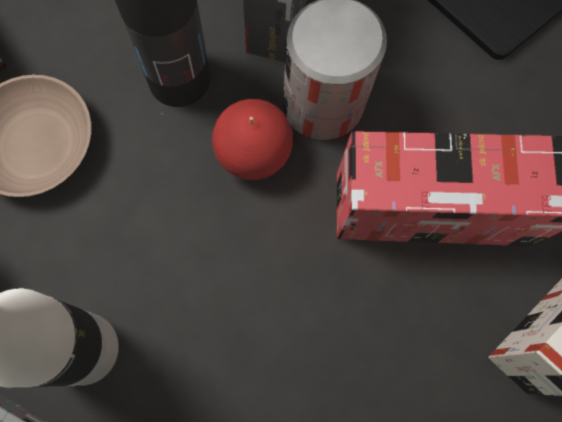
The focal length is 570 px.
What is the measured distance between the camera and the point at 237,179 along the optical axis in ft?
1.690

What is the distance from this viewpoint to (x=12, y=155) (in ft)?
1.679

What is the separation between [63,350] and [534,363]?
0.317m

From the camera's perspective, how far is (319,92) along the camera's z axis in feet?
1.450

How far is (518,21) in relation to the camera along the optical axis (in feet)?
1.815

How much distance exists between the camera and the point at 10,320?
298mm

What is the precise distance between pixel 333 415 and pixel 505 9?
1.309ft

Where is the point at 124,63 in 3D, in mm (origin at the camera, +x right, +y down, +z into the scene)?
(-152, -144, 546)

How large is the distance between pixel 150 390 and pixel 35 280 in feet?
0.462

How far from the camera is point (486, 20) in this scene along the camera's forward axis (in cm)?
55.3

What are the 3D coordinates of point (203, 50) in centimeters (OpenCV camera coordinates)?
(-6.7, -13.7, 48.7)

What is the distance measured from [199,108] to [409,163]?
0.210 metres

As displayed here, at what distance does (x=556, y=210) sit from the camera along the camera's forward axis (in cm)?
41.9

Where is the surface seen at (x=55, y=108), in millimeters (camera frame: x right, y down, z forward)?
(-213, -97, 523)

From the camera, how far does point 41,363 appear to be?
1.064 ft

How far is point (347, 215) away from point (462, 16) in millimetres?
247

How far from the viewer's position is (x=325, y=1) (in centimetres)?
44.1
